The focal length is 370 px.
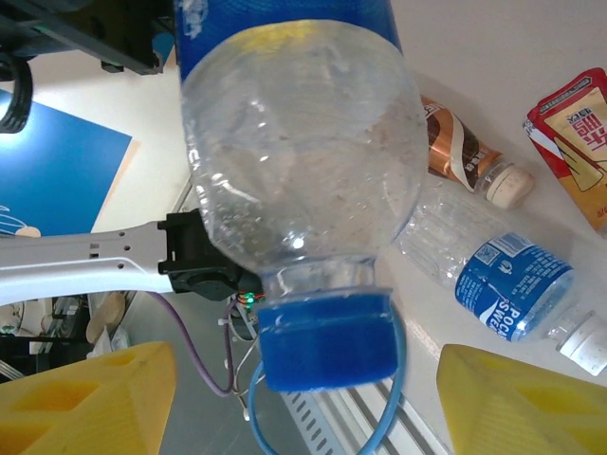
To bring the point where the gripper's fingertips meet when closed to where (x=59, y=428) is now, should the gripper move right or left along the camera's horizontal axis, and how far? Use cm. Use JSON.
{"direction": "left", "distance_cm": 3.8}

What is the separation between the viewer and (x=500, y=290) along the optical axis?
23.3 cm

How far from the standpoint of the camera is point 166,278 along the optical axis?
362 millimetres

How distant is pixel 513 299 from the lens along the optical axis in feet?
0.744

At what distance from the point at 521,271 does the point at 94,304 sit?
962 millimetres

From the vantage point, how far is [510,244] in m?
0.245

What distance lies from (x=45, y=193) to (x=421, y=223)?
0.581m

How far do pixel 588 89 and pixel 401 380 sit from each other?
257mm

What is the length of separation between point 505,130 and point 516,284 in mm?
148

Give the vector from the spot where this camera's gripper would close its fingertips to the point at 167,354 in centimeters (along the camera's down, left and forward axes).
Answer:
(-0.3, 3.4, -0.4)

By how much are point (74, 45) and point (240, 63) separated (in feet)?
0.250

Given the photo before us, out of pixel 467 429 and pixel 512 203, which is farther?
pixel 512 203

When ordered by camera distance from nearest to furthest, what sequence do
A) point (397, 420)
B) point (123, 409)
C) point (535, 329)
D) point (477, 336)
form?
point (123, 409) < point (535, 329) < point (477, 336) < point (397, 420)

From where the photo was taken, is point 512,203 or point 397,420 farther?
point 397,420

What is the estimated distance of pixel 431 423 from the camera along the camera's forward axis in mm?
306

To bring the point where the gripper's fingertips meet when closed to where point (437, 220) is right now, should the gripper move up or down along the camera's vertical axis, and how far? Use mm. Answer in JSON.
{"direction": "up", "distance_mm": 39}

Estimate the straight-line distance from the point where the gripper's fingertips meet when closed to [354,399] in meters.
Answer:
0.306

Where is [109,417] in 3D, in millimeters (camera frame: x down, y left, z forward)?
(33, 34, 65)

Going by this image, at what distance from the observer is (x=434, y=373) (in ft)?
1.024

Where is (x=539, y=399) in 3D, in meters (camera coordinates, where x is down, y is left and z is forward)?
(0.034, -0.046, 0.072)

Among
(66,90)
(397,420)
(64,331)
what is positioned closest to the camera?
(397,420)

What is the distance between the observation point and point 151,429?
81mm

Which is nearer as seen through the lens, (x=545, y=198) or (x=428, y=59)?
(x=545, y=198)

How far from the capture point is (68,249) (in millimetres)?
348

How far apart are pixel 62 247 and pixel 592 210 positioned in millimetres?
421

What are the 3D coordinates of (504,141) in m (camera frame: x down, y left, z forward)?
(-0.072, -0.169, 0.309)

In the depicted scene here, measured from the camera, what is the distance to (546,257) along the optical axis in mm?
229
